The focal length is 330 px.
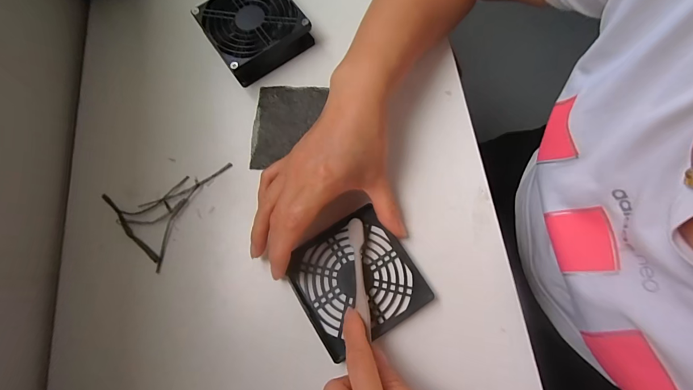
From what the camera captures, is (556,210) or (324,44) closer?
(556,210)

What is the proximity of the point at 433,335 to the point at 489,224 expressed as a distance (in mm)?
108

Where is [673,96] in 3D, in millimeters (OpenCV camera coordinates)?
(188, -56, 192)

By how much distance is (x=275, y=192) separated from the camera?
273mm

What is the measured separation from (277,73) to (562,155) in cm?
27.9

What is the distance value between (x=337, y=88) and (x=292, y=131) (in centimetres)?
7.5

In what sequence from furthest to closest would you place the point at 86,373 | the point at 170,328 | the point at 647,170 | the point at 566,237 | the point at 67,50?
the point at 170,328, the point at 86,373, the point at 67,50, the point at 566,237, the point at 647,170

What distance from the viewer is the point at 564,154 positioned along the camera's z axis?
275mm

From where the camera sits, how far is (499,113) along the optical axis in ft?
1.897

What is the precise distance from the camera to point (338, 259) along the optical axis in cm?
29.3

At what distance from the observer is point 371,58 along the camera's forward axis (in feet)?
0.894

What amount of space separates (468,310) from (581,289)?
90 millimetres

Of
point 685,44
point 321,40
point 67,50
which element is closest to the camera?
point 685,44

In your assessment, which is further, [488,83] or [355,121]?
[488,83]

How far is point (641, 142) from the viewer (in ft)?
0.710

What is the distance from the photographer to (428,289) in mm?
279

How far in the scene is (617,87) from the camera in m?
0.221

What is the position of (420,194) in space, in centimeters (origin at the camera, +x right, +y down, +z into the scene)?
(6.8, 0.0, 30.9)

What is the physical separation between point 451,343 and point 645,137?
7.81 inches

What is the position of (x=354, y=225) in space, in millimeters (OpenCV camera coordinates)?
(7, 26, 290)

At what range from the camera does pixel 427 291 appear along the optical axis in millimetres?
278

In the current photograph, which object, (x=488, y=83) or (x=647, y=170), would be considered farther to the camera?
(x=488, y=83)

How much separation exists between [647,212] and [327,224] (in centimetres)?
23.0
